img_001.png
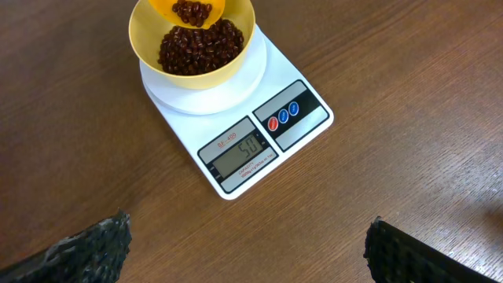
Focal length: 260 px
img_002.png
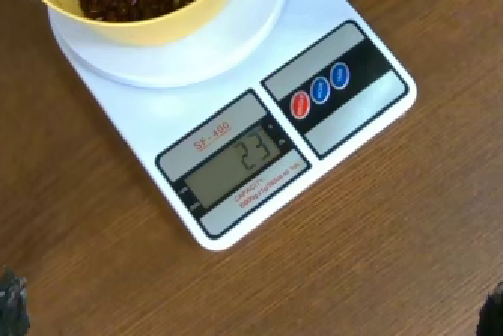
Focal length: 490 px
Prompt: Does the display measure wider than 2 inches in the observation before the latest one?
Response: No

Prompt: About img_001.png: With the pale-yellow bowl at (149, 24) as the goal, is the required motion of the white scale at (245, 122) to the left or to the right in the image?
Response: left

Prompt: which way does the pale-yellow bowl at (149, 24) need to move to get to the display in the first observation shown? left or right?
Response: right

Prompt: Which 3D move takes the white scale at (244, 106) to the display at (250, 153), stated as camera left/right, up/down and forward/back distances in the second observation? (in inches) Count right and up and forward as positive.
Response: (+0.1, -1.0, -0.2)

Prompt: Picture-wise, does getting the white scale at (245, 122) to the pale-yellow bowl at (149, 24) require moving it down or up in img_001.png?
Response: up

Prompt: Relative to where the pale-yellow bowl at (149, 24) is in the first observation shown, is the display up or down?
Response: down

